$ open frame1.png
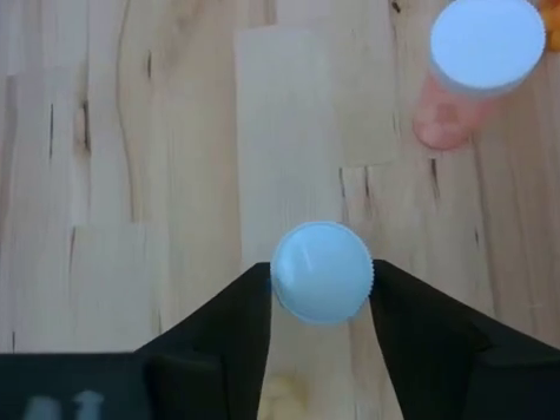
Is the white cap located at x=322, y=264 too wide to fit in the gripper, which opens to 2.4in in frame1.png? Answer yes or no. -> No
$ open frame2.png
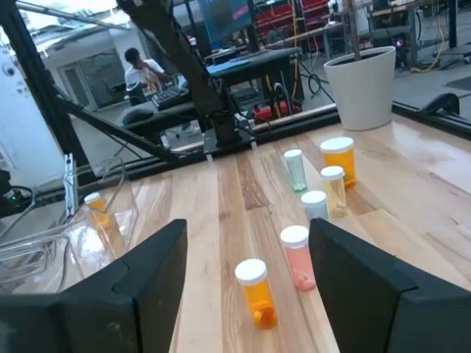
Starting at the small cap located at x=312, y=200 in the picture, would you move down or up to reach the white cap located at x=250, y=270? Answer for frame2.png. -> Down
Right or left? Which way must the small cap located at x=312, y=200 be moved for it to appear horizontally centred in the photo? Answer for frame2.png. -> Left
